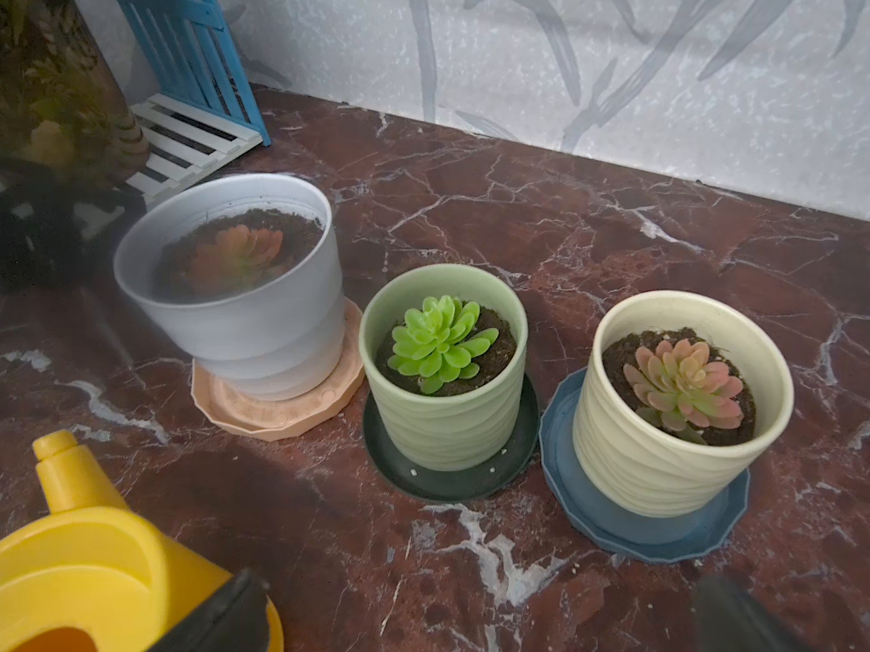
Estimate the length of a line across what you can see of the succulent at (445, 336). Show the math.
Actual size ≈ 5.7 cm
Edge pixels: (416, 375), (473, 302)
Apparent size = √((473 − 416)² + (375 − 302)²) = 93 px
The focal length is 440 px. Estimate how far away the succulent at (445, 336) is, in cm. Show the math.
Distance from the camera = focal length × actual size / apparent size = 440 × 5.7 / 93 = 27.0 cm
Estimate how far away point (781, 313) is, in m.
0.396
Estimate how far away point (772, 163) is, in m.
0.506
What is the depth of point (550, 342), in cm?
37.8
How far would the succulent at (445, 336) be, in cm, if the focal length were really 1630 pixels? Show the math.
Distance from the camera = focal length × actual size / apparent size = 1630 × 5.7 / 93 = 99.9 cm
